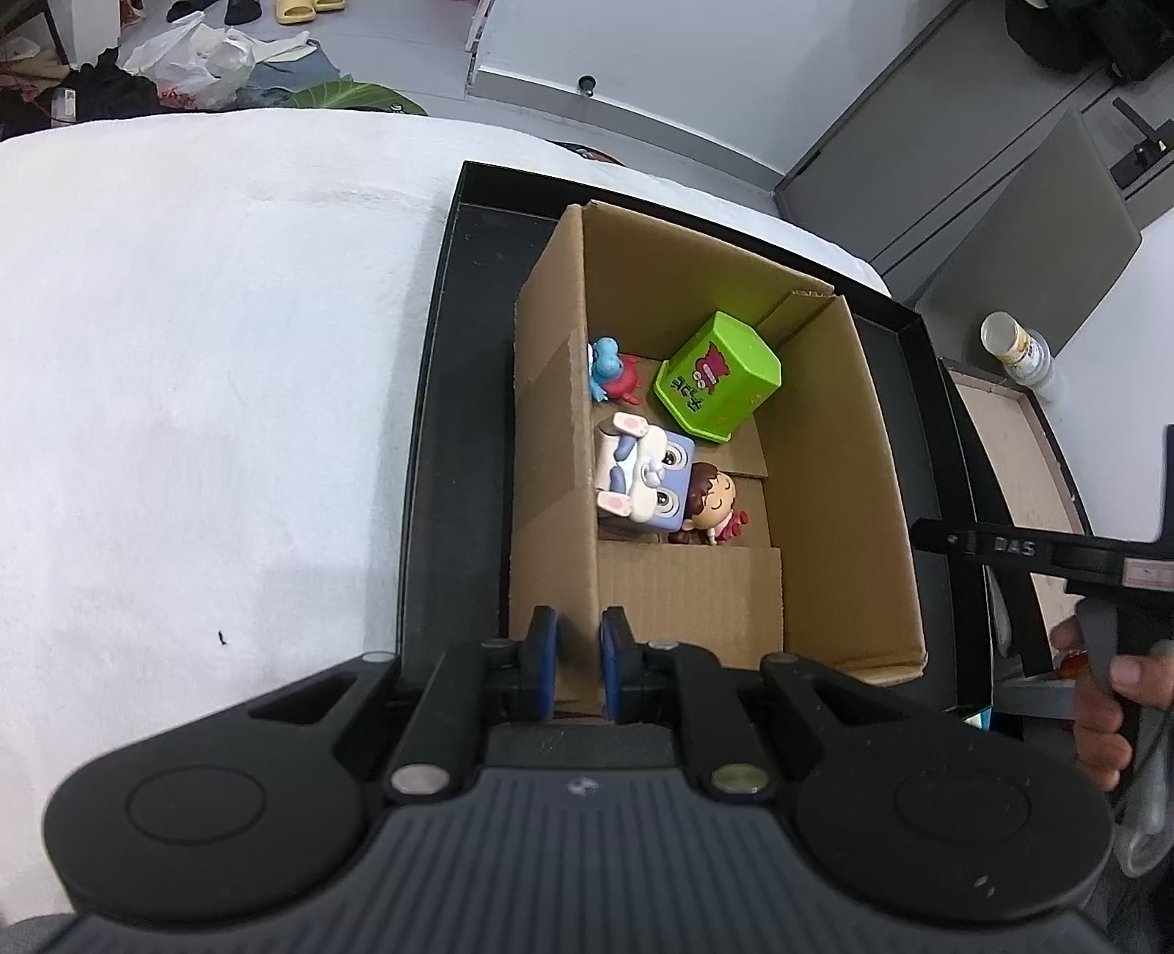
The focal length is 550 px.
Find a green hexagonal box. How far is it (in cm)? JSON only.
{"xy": [715, 382], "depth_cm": 26.6}
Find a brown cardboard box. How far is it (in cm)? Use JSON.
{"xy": [817, 577], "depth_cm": 26.0}
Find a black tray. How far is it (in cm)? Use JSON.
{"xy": [454, 561], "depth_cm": 23.9}
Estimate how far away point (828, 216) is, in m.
1.219
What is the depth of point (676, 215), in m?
0.340
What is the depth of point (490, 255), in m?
0.309
